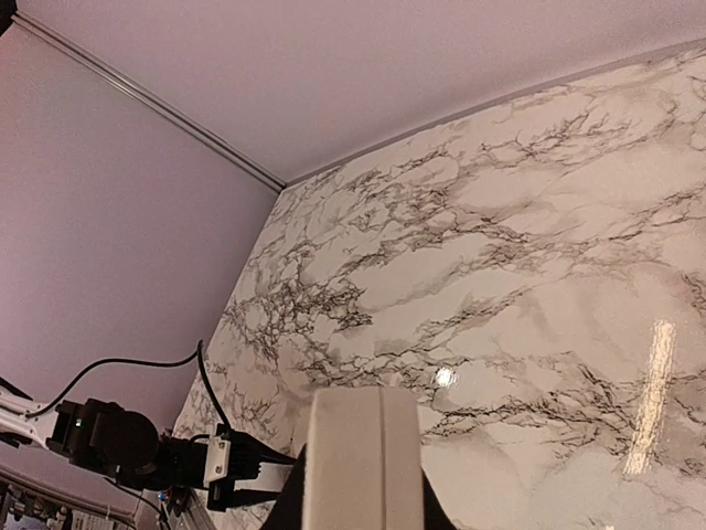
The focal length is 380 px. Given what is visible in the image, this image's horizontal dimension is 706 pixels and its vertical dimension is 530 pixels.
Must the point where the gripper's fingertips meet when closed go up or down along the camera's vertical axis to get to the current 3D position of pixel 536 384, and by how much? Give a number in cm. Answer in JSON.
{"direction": "down", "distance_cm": 4.4}

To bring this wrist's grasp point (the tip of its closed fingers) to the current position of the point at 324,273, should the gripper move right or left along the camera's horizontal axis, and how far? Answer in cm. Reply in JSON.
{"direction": "left", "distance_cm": 3.3}

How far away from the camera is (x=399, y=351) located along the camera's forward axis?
392 mm

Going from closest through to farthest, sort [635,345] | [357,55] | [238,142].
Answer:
[635,345], [357,55], [238,142]

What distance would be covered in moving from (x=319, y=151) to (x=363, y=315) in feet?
1.566

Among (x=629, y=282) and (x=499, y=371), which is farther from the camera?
(x=499, y=371)

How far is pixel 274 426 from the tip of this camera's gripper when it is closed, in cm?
45.1

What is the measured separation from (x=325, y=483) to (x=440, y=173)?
47.4cm

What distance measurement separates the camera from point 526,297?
30.5 cm

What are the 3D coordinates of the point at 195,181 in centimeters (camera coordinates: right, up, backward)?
(-39.0, 21.2, -93.3)

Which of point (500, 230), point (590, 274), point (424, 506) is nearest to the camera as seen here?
point (424, 506)

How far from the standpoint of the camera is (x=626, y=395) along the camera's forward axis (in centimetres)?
19.9

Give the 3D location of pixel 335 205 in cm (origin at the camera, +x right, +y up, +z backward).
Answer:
(-1.6, 10.3, -69.1)

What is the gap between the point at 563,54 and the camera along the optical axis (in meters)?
0.371

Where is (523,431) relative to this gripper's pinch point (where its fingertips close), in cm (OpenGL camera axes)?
(13.4, -7.7, -15.4)

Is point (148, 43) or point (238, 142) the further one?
point (238, 142)

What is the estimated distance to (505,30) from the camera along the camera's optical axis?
38.1 centimetres

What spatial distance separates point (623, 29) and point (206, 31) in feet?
2.153

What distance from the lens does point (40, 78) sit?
26.83 inches

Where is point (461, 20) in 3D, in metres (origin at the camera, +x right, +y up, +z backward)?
(0.147, 0.304, -0.397)

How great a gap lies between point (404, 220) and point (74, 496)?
3.373ft

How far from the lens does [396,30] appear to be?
0.453 metres

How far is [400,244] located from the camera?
1.584 feet

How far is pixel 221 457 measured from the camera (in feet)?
1.034

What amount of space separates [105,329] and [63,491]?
1.517 feet

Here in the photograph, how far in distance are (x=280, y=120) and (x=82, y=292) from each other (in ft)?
2.005
